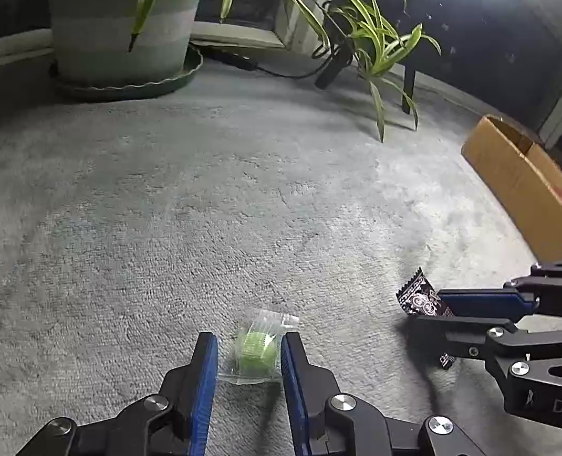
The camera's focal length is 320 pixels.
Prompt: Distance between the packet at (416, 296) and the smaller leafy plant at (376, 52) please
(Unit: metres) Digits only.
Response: 0.234

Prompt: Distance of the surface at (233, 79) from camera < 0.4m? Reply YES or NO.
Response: YES

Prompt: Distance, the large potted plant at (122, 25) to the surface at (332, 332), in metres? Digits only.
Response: 0.245

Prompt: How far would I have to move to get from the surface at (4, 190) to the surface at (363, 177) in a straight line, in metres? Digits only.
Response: 0.248

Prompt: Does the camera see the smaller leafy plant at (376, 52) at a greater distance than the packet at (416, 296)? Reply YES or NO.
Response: YES

